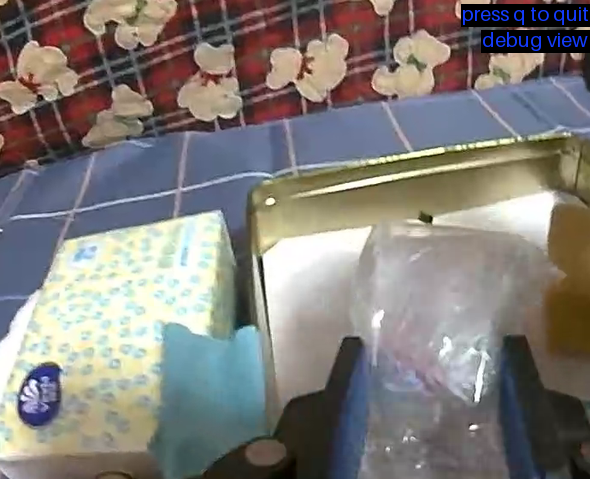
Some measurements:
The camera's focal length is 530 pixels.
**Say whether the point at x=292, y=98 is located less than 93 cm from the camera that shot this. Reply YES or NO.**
YES

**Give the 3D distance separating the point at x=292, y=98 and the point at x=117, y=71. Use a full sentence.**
Going straight from the point at x=292, y=98 to the point at x=117, y=71 covers 16.2 cm.

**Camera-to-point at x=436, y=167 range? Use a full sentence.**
From the viewpoint of this photo, the point at x=436, y=167 is 28.2 cm away.

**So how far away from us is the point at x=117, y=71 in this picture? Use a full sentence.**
The distance from the camera to the point at x=117, y=71 is 41.6 cm.

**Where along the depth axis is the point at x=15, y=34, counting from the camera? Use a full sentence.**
The estimated depth of the point at x=15, y=34 from the camera is 37.2 cm.

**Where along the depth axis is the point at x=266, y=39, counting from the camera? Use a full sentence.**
The point at x=266, y=39 sits 42.6 cm from the camera.

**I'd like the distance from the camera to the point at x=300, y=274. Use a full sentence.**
The point at x=300, y=274 appears at a camera distance of 27.3 cm.

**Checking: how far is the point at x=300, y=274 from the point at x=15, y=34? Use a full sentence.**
The 3D distance between the point at x=300, y=274 and the point at x=15, y=34 comes to 32.3 cm.

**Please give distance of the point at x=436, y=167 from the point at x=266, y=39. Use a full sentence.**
The point at x=266, y=39 lies at a distance from the point at x=436, y=167 of about 22.1 cm.

